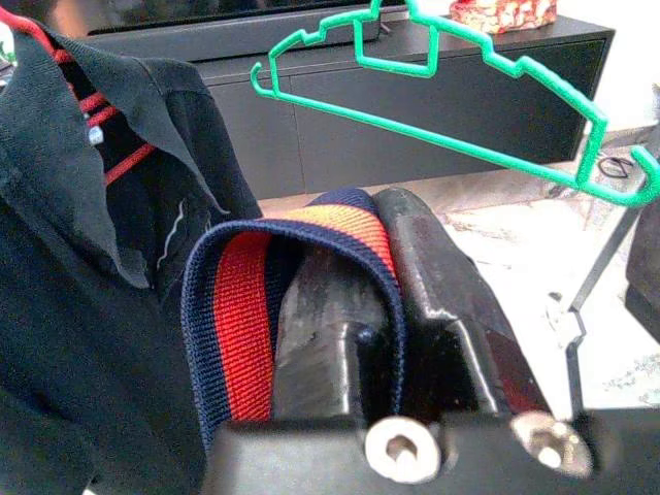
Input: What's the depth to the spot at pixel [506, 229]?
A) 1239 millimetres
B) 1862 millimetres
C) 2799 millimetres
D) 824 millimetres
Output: A
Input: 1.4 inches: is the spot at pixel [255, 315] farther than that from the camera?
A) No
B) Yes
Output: B
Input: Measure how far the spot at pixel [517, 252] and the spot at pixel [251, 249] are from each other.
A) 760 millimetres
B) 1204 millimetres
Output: B
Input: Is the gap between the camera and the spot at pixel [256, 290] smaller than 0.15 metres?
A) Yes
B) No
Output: A
